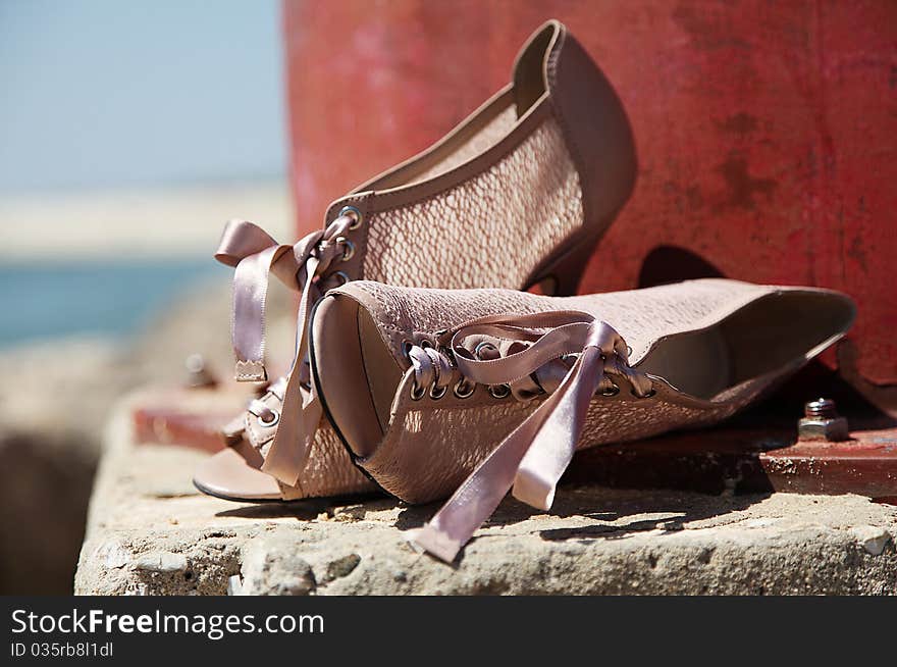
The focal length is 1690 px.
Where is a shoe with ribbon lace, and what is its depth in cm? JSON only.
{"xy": [542, 377], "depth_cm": 65.7}
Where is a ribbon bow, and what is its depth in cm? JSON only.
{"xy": [252, 324], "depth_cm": 69.7}
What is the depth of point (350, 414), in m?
0.653
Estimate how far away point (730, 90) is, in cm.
83.3
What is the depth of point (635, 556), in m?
0.630
